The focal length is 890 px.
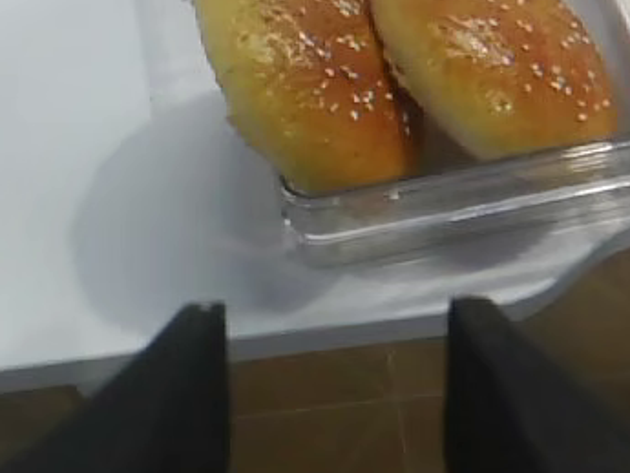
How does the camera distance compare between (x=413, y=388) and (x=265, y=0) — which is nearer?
(x=265, y=0)

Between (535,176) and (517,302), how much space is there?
0.167ft

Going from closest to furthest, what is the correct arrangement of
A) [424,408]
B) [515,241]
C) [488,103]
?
[488,103] → [515,241] → [424,408]

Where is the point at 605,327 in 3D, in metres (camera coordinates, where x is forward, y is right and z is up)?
(1.143, 0.369, -0.116)

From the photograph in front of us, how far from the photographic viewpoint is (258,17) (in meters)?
0.252

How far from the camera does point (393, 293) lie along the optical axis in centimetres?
29.2

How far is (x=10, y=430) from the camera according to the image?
43.46 inches

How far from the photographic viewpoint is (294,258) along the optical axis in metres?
0.298

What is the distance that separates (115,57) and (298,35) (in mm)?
122

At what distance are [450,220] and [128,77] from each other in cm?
14.9

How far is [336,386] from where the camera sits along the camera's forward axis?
3.690ft

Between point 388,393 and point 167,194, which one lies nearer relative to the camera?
point 167,194

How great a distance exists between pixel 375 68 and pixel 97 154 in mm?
116

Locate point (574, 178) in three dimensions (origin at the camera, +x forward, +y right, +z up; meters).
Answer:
(0.258, 0.075, 0.017)

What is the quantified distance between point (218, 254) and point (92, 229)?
4.5cm

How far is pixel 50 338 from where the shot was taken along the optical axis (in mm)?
290

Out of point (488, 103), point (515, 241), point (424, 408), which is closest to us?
point (488, 103)

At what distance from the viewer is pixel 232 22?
0.251 m

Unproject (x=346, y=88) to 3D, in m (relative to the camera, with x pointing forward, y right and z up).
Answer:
(0.255, 0.009, 0.043)

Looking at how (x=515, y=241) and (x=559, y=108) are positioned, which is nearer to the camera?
(x=559, y=108)

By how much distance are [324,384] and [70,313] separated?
854mm

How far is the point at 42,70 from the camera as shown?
347 mm

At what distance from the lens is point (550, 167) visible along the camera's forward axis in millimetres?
254
